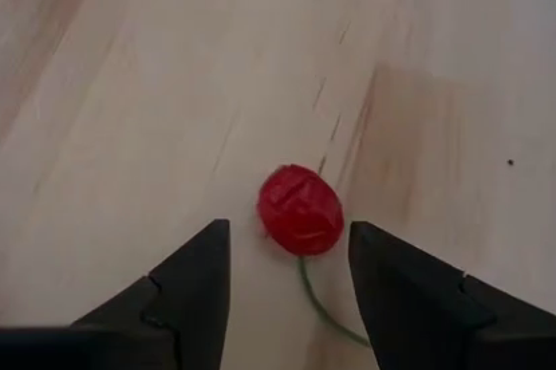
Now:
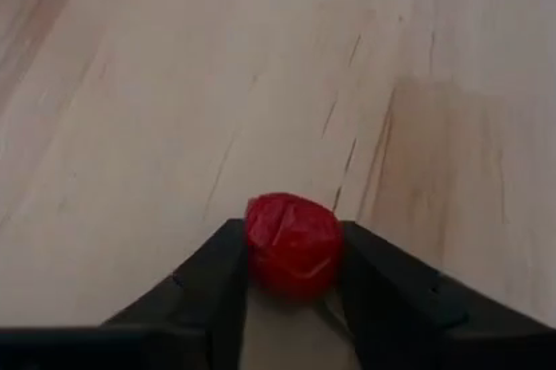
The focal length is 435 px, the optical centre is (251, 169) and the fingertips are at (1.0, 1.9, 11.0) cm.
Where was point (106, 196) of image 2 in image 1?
[125, 166]
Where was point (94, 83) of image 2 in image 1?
[115, 65]
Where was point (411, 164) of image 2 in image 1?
[386, 138]
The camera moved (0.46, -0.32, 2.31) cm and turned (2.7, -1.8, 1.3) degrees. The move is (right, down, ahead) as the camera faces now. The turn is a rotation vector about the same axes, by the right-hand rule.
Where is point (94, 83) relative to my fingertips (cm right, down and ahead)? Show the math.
Match in image 1: (115, 65)
Lens distortion: small
Corrected for the turn = (115, 65) rotated by (-2.7, 1.8, -1.3) degrees = (129, 90)
Shift in x = 129 - 94 = 35 px
Pixels from centre = 129 - 251 = -122 px
Depth = (focal length * move right - pixels from centre * move ahead) / shift = (435 * 0.46 - (-122) * 2.31) / 35 = (200.1 - (-281.82)) / 35 = 481.92 / 35 = 13.8 cm
Right of the camera = (x - centre x) * depth / focal length = (94 - 251) * 13.8 / 435 = -5.0 cm
Down from the camera = (y - centre y) * depth / focal length = (83 - 169) * 13.8 / 435 = -2.7 cm
Offset = (right, down, depth) - fingertips = (-5.0, -2.7, 13.8) - (1.0, 1.9, 11.0) = (-6.0, -4.6, 2.8) cm
Between the fingers? no
